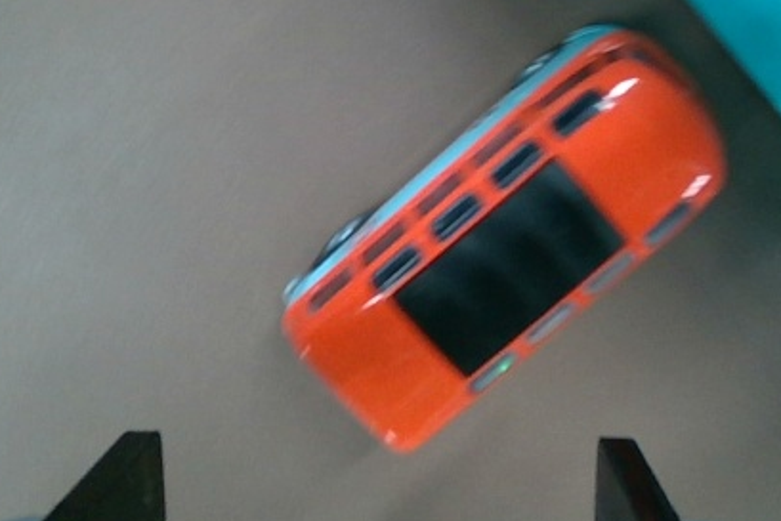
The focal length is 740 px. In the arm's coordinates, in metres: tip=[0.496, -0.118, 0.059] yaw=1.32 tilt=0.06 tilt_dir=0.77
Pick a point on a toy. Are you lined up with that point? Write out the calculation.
Toy: pixel (436, 291)
Where the gripper would land: (385, 424)
Gap right in the image ~ 0.013 m
Gap up in the image ~ 0.034 m
Image right, in the arm's axes = (cos(yaw), sin(yaw)) = (cos(1.32), sin(1.32)) = (0.248, 0.969)
Image up, in the arm's axes = (-sin(yaw), cos(yaw)) = (-0.969, 0.248)
Move = gap right * image right + gap up * image up = 0.013 * (0.248, 0.969) + 0.034 * (-0.969, 0.248) = (-0.030, 0.021) m
Target = tip + move = (0.496, -0.118) + (-0.030, 0.021) = (0.466, -0.097) m
Length of the move = sqrt((-0.030)**2 + 0.021**2) = 0.037 m
Lined up (within 0.02 m)? 0.037 >= 0.02, so no
